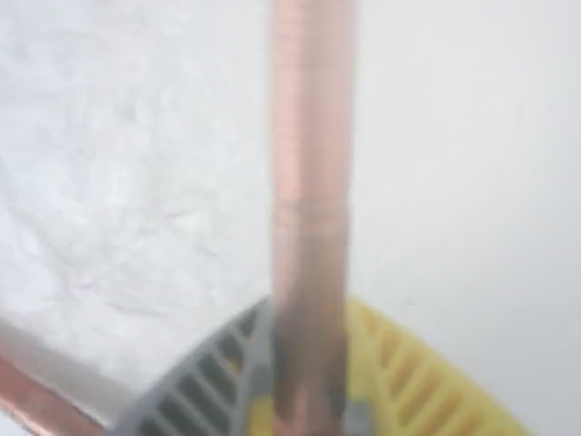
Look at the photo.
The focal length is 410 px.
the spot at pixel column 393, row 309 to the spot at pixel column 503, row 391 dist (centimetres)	4.6
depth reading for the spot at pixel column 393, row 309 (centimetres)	15.8
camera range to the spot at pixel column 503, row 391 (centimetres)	14.6
